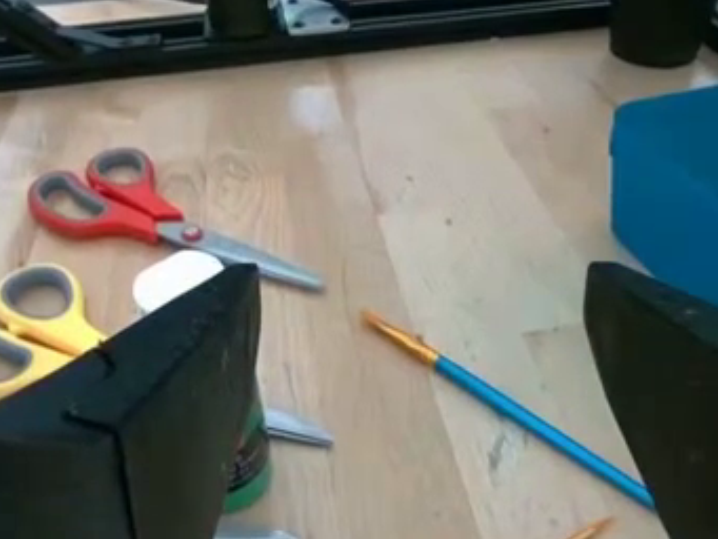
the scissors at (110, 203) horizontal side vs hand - left
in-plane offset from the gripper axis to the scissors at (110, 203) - left by 14.9 cm and down by 9.4 cm
